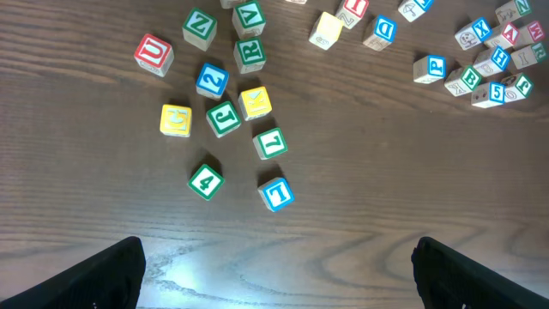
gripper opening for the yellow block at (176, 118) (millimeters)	30
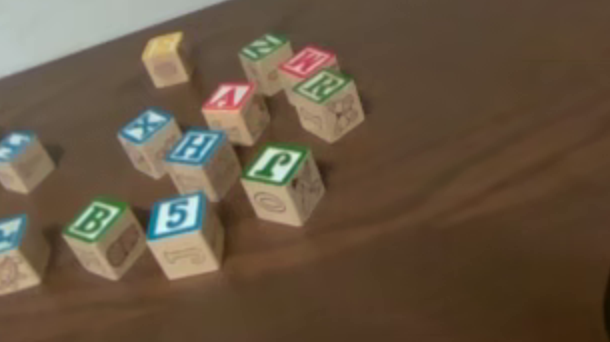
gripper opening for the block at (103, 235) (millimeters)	41
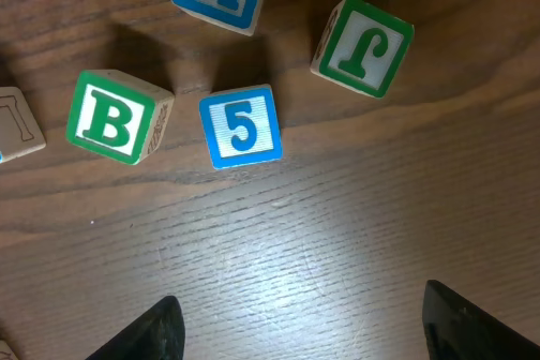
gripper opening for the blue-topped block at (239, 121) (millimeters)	29
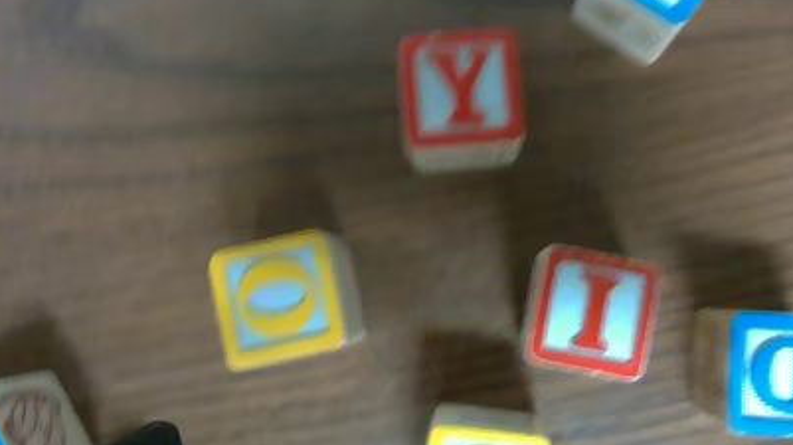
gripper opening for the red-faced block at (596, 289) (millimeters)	32
